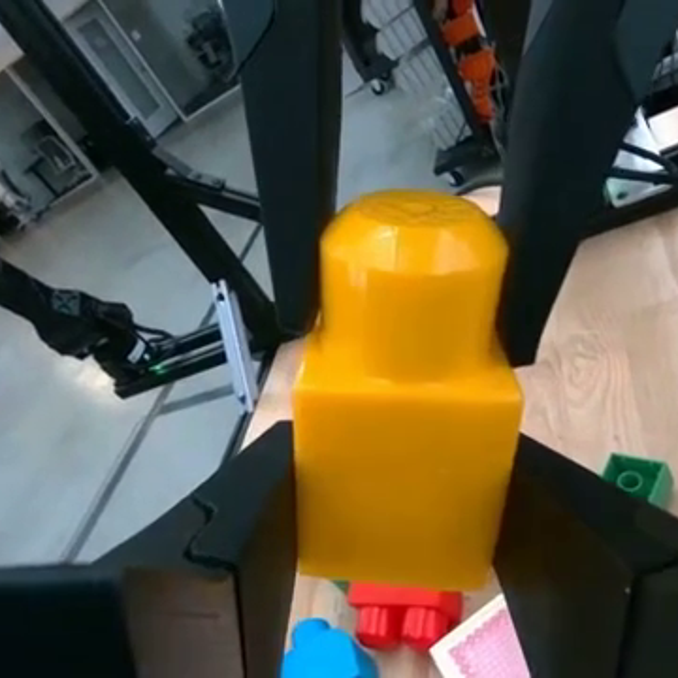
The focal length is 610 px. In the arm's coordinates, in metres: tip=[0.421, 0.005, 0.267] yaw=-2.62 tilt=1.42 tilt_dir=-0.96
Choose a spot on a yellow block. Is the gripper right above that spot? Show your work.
Yellow block: pixel (407, 396)
Where the gripper would land: (391, 446)
Gap right in the picture ≈ 0.011 m
Gap up in the picture ≈ -0.015 m (as if seen from straight overhead; perspective puts the point's pixel above the landing spot)
Picture right, in the arm's axes = (cos(yaw), sin(yaw)) = (cos(-2.62), sin(-2.62)) = (-0.867, -0.498)
Picture up, in the arm's axes = (-sin(yaw), cos(yaw)) = (0.498, -0.867)
Move = gap right × picture right + gap up × picture up = 0.011 × (-0.867, -0.498) + (-0.015) × (0.498, -0.867) = (-0.017, 0.008) m
Target = tip + move = (0.421, 0.005) + (-0.017, 0.008) = (0.404, 0.013) m
Distance to move = √((-0.017)² + 0.008²) = 0.019 m
Lined up (within 0.02 m)? 0.019 < 0.02, so yes
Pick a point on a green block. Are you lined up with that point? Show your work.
Green block: pixel (641, 477)
Where the gripper would land: (391, 446)
Gap right in the picture ≈ 0.062 m
Gap up in the picture ≈ 0.174 m (as if seen from straight overhead; perspective puts the point's pixel below the landing spot)
Picture right, in the arm's axes = (cos(yaw), sin(yaw)) = (cos(-2.62), sin(-2.62)) = (-0.867, -0.498)
Picture up, in the arm's axes = (-sin(yaw), cos(yaw)) = (0.498, -0.867)
Move = gap right × picture right + gap up × picture up = 0.062 × (-0.867, -0.498) + 0.174 × (0.498, -0.867) = (0.033, -0.182) m
Target = tip + move = (0.421, 0.005) + (0.033, -0.182) = (0.454, -0.177) m
Distance to move = √(0.033² + (-0.182)²) = 0.185 m
Lined up (within 0.02 m)? 0.185 ≥ 0.02, so no
